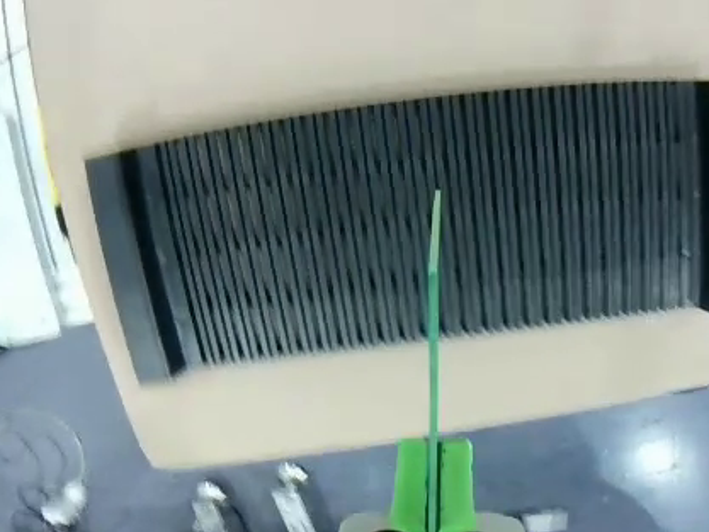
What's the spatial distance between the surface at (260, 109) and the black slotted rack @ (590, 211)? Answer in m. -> ~0.255m.
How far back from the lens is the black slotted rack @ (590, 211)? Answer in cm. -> ~42.0cm.
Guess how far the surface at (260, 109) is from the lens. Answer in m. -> ~0.442m.
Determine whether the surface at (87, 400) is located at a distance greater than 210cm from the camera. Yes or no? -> No.
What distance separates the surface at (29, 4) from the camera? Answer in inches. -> ~16.9in.
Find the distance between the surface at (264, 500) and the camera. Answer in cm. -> ~156.9cm.
